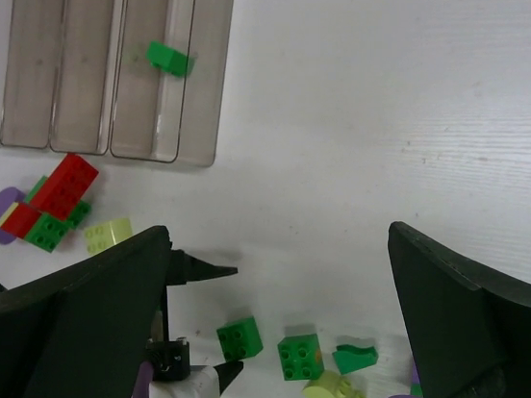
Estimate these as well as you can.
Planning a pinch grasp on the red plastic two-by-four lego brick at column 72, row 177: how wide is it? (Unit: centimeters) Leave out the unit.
3.5
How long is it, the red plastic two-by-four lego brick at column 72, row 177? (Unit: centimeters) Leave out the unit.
6.3
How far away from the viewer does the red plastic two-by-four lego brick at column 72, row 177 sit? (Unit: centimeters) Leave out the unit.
38.4
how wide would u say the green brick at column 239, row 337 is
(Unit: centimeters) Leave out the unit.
3.5
